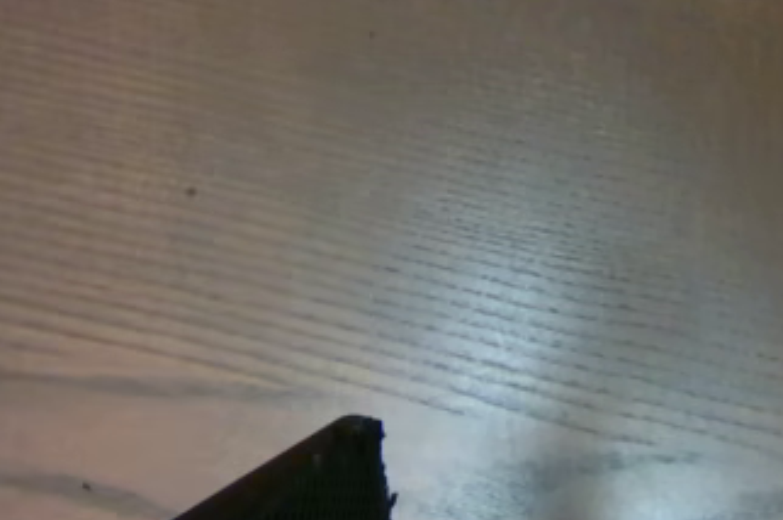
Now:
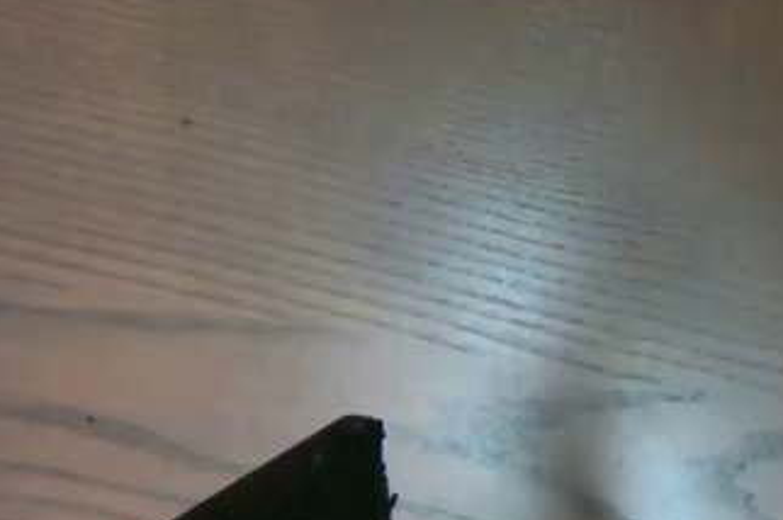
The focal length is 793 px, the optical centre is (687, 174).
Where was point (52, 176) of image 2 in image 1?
[57, 245]
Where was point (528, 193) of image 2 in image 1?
[524, 258]
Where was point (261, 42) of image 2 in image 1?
[265, 115]
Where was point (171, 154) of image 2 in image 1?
[175, 223]
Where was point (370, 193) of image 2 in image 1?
[369, 259]
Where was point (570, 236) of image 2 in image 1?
[565, 301]
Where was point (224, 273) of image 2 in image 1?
[224, 339]
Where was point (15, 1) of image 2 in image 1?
[29, 77]
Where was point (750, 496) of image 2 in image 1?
out of view
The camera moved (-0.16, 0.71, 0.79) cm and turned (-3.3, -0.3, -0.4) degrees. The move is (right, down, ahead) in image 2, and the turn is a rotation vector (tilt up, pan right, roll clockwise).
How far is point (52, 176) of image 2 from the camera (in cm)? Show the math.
Match in image 1: (57, 245)
Lens distortion: too large to triangulate
Estimated depth: about 26.6 cm
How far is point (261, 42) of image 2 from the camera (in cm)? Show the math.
Match in image 1: (265, 115)
Lens distortion: small
Without the rotation = (265, 115) rotated by (3.3, 0.3, 0.4) degrees = (268, 66)
Parallax in y = 66 - 42 = 24 px
Pixels from centre = 66 - 174 = -108 px
Depth = (focal length * move down - pixels from centre * move ahead) / parallax = (793 * 0.71 - (-108) * 0.79) / 24 = (563.03 - (-85.32)) / 24 = 648.35 / 24 = 27.0 cm
